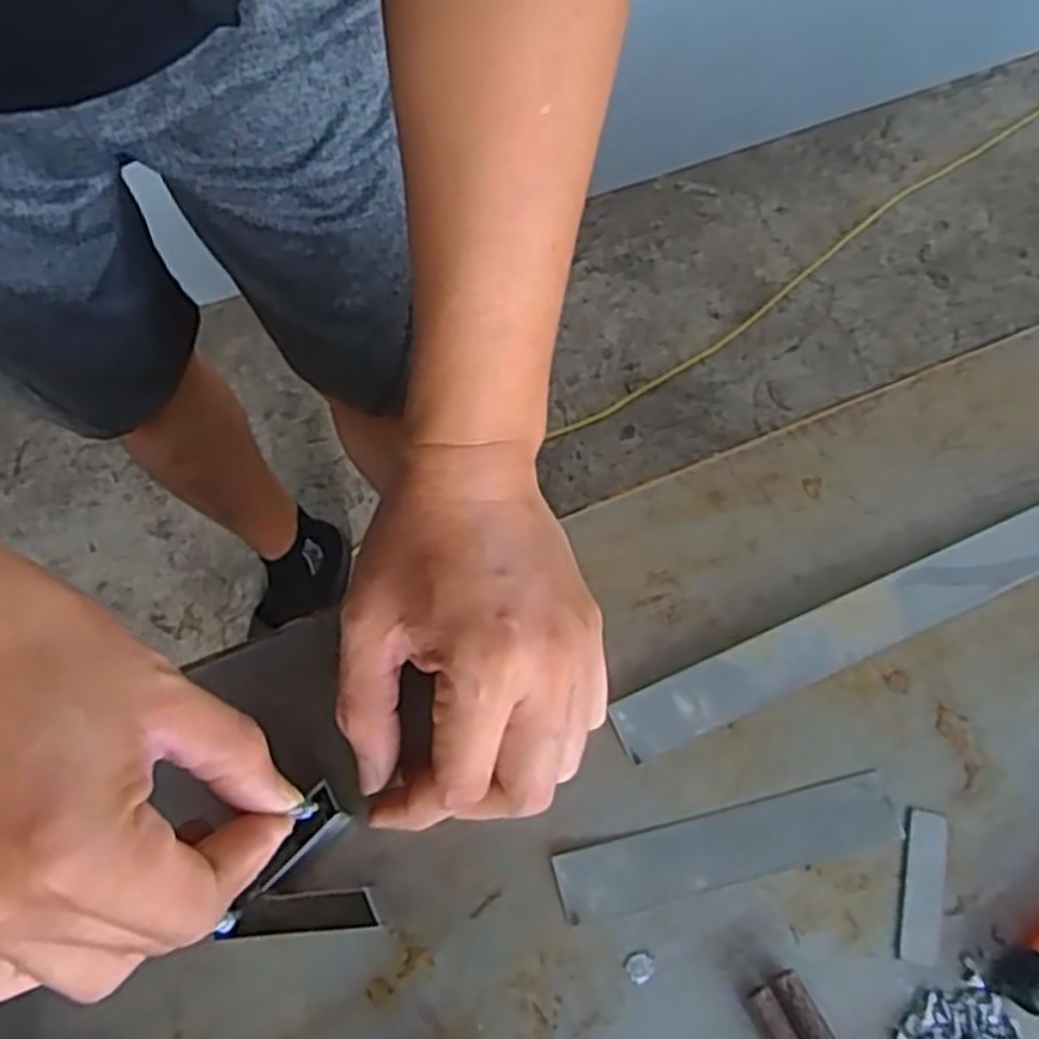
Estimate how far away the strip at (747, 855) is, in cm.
32.6
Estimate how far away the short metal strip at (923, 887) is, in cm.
32.1
